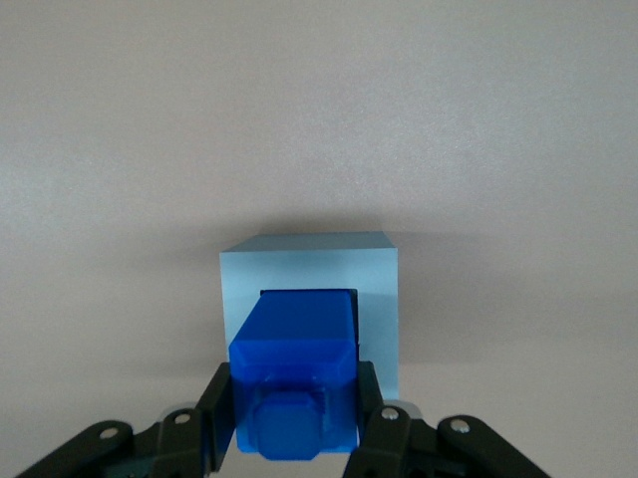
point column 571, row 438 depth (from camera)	279 millimeters.
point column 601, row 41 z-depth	243 millimeters.
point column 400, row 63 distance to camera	252 millimeters.
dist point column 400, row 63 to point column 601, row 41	128 millimeters.
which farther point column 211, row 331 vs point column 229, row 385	Point column 211, row 331.
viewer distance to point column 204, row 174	270 millimeters.
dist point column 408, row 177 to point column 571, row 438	227 millimeters.
